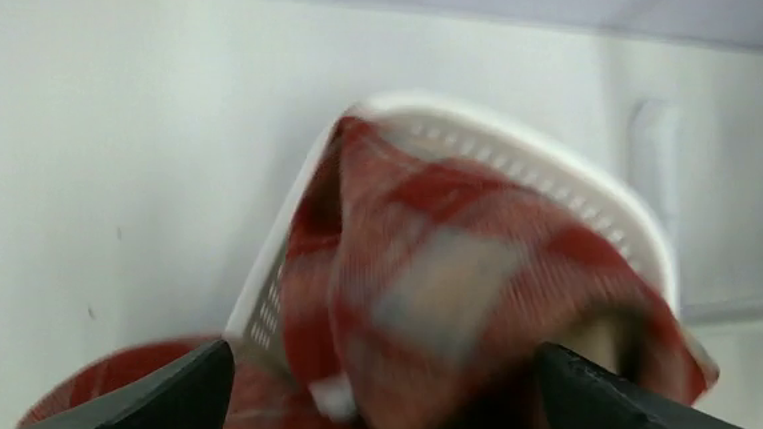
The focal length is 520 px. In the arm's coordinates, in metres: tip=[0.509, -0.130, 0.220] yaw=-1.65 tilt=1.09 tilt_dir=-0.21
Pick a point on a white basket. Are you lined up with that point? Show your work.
White basket: pixel (476, 133)
Going straight down, the gripper lands at: (313, 382)
Offset right in the image: about 0.084 m
Offset up in the image: about 0.147 m
Image right, in the arm's axes = (cos(yaw), sin(yaw)) = (cos(-1.65), sin(-1.65)) = (-0.079, -0.997)
Image up, in the arm's axes = (-sin(yaw), cos(yaw)) = (0.997, -0.079)
Move = offset right * image right + offset up * image up = 0.084 * (-0.079, -0.997) + 0.147 * (0.997, -0.079) = (0.140, -0.095) m
New position = tip + move = (0.509, -0.130) + (0.140, -0.095) = (0.649, -0.225) m
Length of the move = sqrt(0.140^2 + (-0.095)^2) = 0.169 m
Lined up (within 0.02 m)? 0.169 >= 0.02, so no
